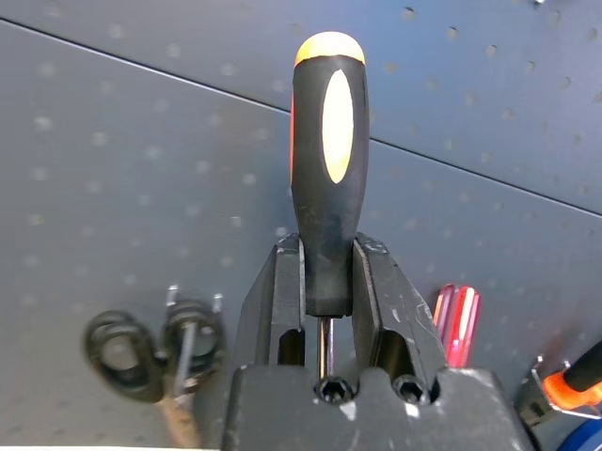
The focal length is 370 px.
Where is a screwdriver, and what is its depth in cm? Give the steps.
Pixel: (329, 105)
Opposite edges: (293, 205), (361, 205)
Span in the image = 361 - 293 = 68 px
Real span ≈ 2.1 cm
Distance = focal length × real span / span in the image = 370 × 2.1 / 68 = 11.4 cm
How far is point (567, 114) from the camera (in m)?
0.20
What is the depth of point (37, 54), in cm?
15.8
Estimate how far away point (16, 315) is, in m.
0.20
